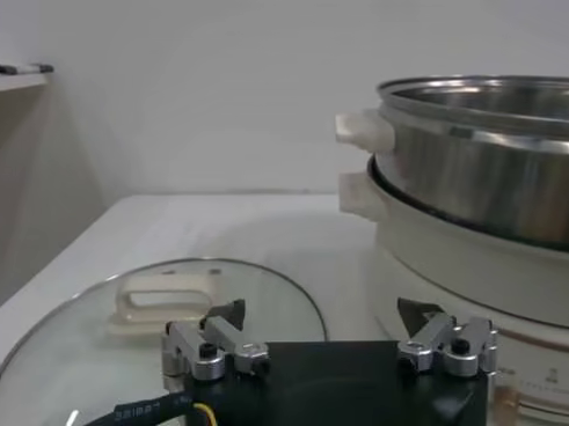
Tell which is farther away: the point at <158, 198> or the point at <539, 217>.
the point at <158, 198>

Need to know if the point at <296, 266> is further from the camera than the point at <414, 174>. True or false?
true

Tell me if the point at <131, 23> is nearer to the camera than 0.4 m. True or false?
false

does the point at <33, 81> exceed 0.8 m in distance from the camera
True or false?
false

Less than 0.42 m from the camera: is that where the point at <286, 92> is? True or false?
false

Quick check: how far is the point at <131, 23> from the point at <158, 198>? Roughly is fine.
approximately 0.29 m

